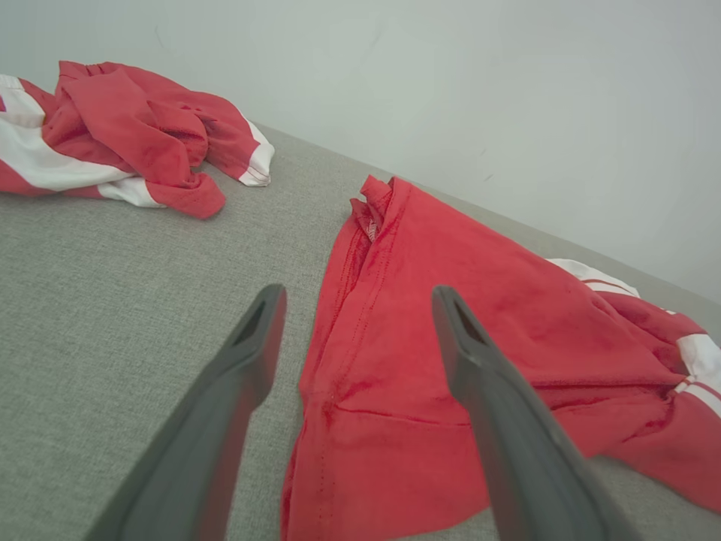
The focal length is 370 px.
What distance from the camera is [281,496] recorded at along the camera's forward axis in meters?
0.148

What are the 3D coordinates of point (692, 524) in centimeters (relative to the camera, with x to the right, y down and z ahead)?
(20.3, 15.5, 20.8)

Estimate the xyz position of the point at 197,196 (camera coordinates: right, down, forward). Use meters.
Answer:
(-0.108, -0.049, 0.237)

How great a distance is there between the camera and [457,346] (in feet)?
0.277

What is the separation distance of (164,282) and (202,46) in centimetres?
52.9

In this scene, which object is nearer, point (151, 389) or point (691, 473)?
point (151, 389)

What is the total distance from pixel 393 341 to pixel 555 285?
0.142 m

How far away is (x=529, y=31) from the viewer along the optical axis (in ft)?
1.788

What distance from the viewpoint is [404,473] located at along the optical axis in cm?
16.4

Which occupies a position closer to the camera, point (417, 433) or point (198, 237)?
point (417, 433)

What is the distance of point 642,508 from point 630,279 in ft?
1.115

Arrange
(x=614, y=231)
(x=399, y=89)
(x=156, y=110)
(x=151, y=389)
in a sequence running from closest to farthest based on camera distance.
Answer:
(x=151, y=389), (x=156, y=110), (x=399, y=89), (x=614, y=231)

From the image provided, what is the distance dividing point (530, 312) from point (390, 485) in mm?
162

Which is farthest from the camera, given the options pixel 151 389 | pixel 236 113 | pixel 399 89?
pixel 399 89

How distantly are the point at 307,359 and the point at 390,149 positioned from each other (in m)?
0.523

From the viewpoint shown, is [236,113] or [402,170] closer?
[236,113]

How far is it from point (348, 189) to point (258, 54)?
364 millimetres

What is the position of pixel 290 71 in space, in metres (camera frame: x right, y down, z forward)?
(-0.112, -0.319, 0.582)

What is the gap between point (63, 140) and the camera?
21.8 cm

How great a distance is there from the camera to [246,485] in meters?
0.148

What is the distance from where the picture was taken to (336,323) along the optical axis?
0.211 metres

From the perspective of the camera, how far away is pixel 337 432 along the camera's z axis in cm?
16.7

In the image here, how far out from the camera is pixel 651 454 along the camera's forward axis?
0.699ft
